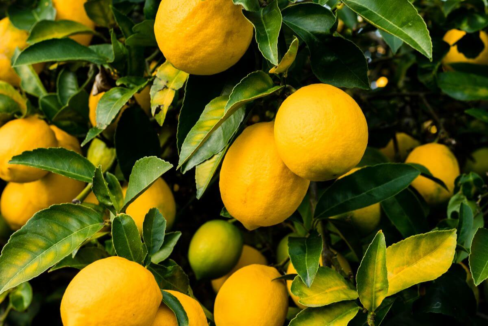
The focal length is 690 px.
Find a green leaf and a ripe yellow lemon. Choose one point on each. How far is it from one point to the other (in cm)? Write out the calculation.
Green leaf: at (225, 111), depth ≈ 47.2 cm
Ripe yellow lemon: at (259, 179), depth ≈ 50.3 cm
Gap in the image plane ≈ 5.4 cm
Depth gap = 50.3 − 47.2 = 3.1 cm
Distance = √(gap in the image plane² + depth gap²) = √(5.4² + 3.1²) = 6.2 cm
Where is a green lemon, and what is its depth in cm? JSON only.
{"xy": [214, 249], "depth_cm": 63.0}
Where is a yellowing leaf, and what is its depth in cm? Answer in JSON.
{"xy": [419, 259], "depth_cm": 51.1}
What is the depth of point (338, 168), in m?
0.482
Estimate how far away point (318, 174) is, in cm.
48.3
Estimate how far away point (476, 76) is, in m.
0.754
